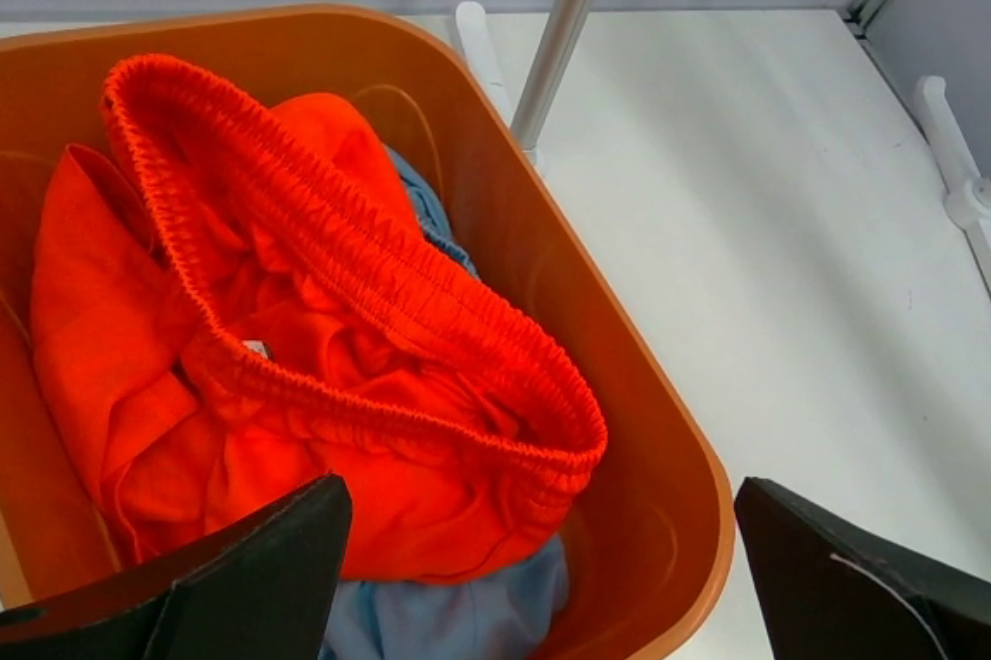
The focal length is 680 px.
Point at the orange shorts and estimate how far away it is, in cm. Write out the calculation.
Position in the image: (244, 223)
Edges: (33, 301), (550, 338)
Span in pixels = √((550 - 33)² + (338 - 301)²) = 518 px
Real span ≈ 26.3 cm
Distance from the camera = focal length · real span / span in pixels = 680 · 26.3 / 518 = 34.5 cm
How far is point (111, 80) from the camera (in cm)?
26.5
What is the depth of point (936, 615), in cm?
7.6
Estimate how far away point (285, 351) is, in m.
0.349
